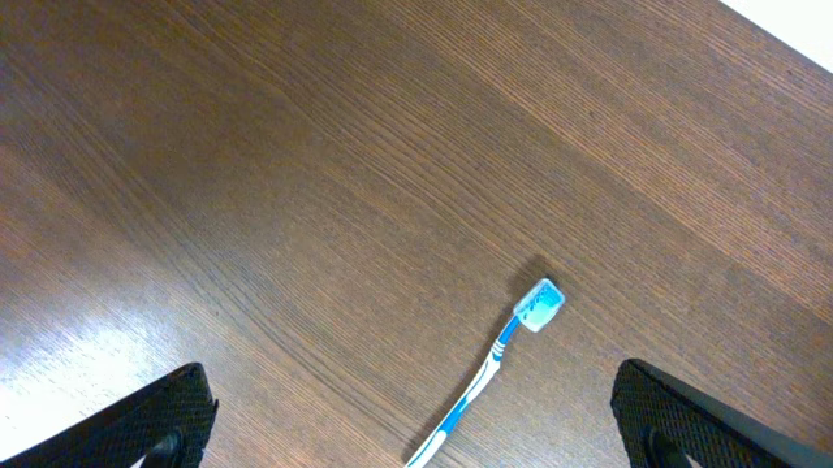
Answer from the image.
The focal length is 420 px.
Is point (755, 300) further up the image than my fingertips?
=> Yes
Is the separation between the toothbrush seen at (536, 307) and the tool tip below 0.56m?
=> Yes
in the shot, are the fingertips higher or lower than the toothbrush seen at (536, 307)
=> Lower
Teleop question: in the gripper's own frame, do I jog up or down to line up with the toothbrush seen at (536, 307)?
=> Down
